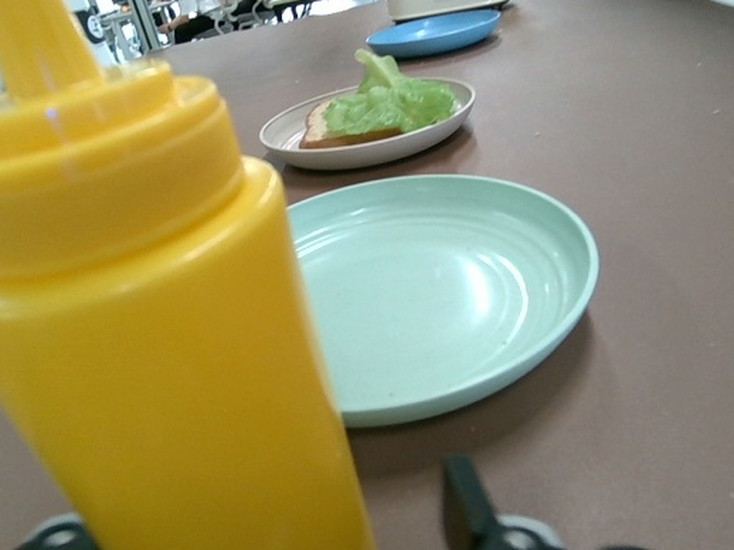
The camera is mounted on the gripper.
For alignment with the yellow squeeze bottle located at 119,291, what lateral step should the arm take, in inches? left: 0.6 inches
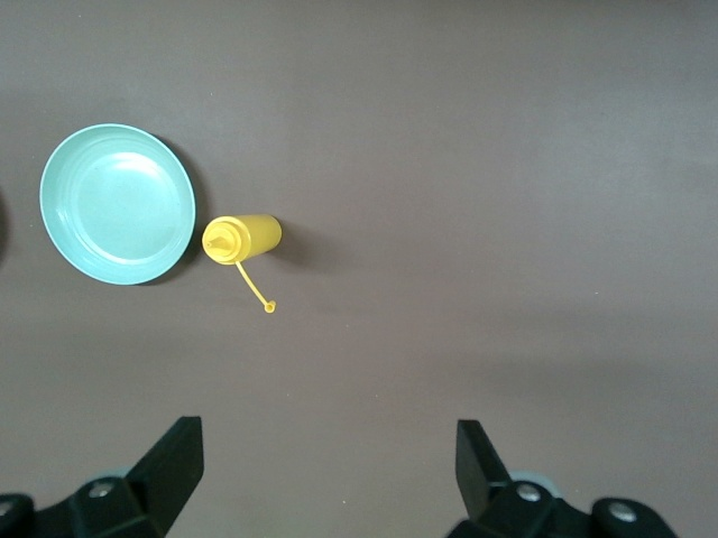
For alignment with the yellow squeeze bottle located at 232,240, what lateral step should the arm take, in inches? left: 4.3 inches
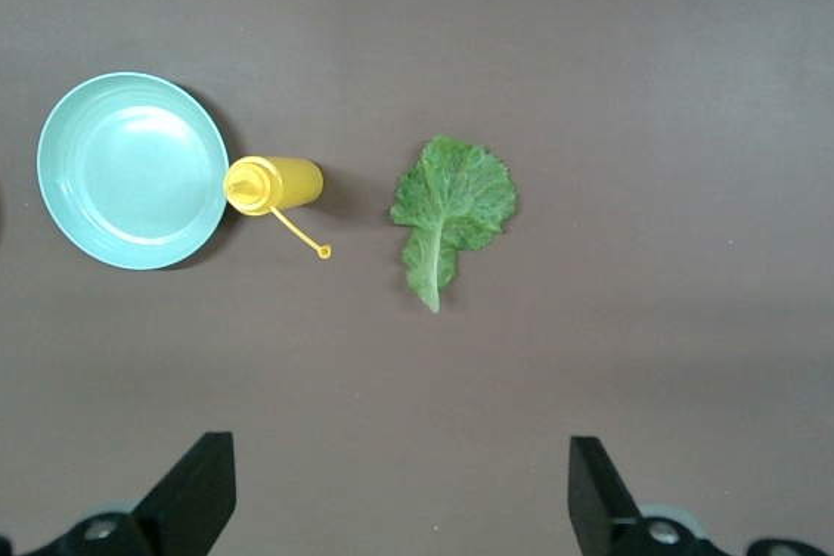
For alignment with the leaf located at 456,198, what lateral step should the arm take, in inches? right: 1.1 inches
